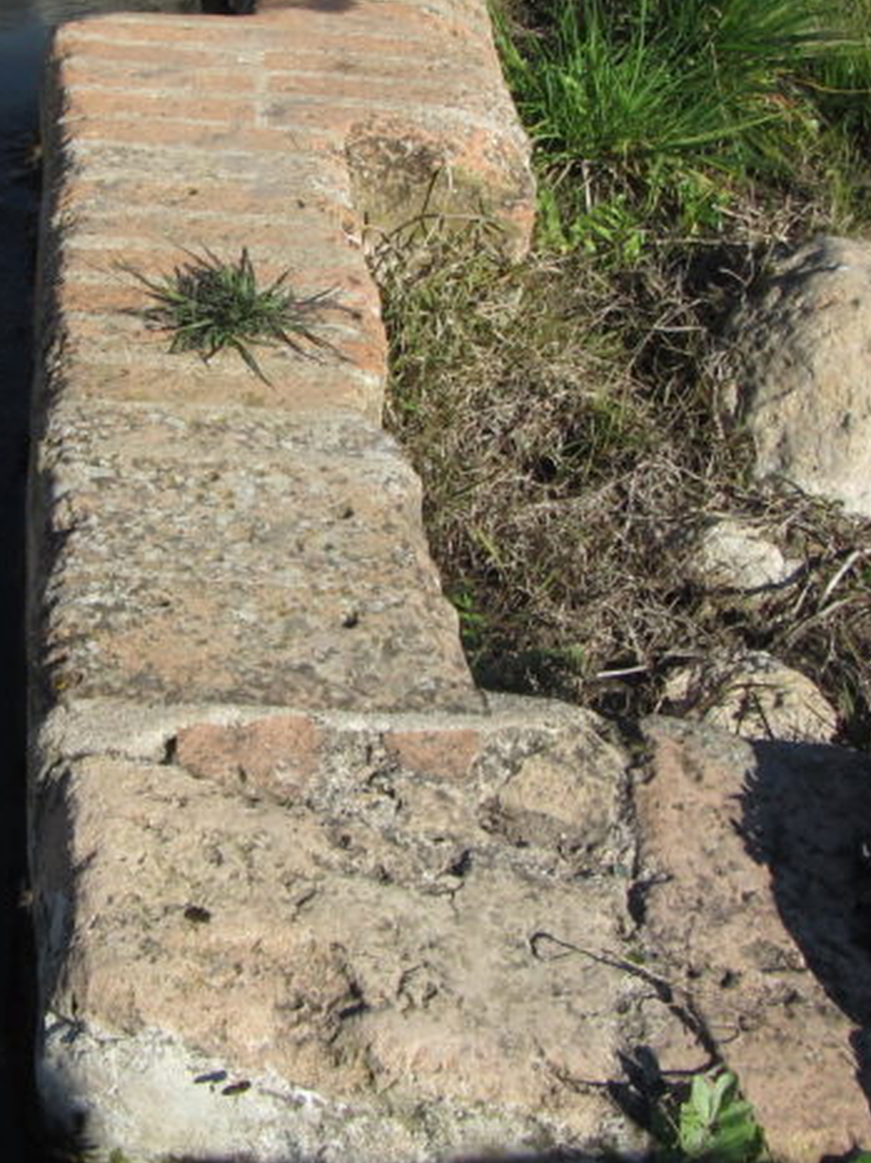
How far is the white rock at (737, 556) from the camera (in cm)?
306.1
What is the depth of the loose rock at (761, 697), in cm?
278.3
